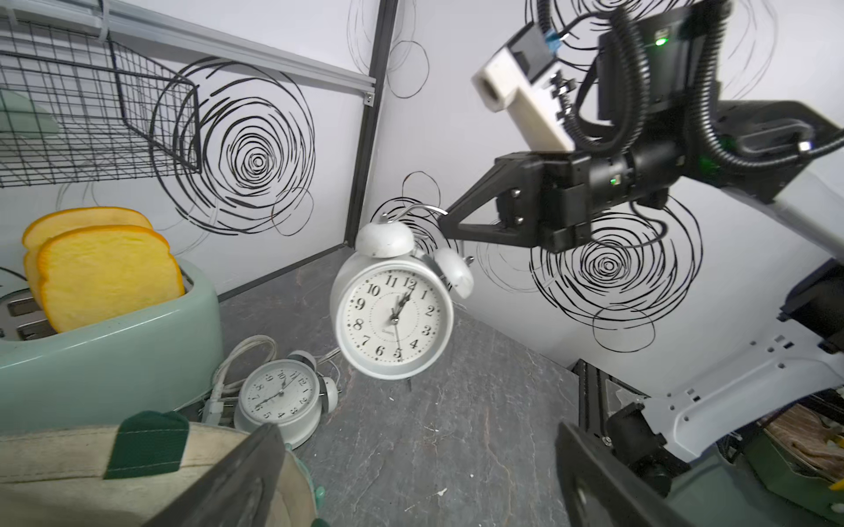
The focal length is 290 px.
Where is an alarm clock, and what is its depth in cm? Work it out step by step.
Location: (391, 301)
Endpoints: (343, 264), (453, 314)
Span in pixels = √((453 − 343)² + (314 − 264)²) = 121 px
Physical span ≈ 10.2 cm
Distance from the camera = focal length × physical span ÷ span in pixels = 290 × 10.2 ÷ 121 = 24.4 cm
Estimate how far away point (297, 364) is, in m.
0.454
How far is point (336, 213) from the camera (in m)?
0.856
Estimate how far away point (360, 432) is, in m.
0.448
